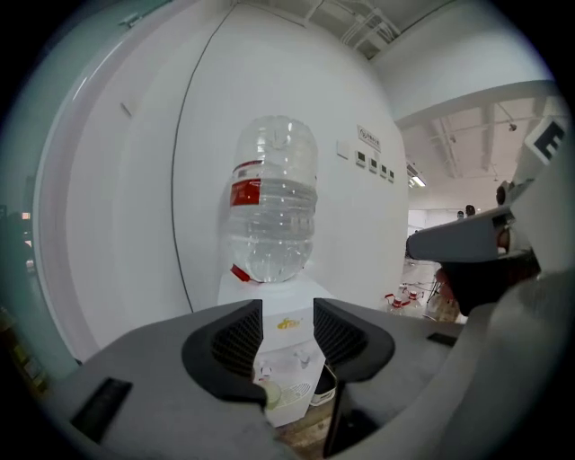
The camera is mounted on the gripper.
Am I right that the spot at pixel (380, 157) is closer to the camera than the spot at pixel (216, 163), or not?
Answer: no
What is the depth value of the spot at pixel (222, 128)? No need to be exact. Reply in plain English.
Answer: The camera is 43 cm from the spot at pixel (222, 128).
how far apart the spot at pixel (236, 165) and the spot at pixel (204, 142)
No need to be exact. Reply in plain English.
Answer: Best guess: 26 cm.
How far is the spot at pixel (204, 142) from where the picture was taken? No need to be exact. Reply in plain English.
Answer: 41 cm or so.
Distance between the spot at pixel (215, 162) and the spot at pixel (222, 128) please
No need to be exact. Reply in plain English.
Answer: That's roughly 15 cm.
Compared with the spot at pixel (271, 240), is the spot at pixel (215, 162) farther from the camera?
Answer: yes
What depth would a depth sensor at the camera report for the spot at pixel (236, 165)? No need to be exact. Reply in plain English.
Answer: Looks like 32 cm.
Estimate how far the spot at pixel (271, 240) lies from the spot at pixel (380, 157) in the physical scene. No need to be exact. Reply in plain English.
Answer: roughly 110 cm
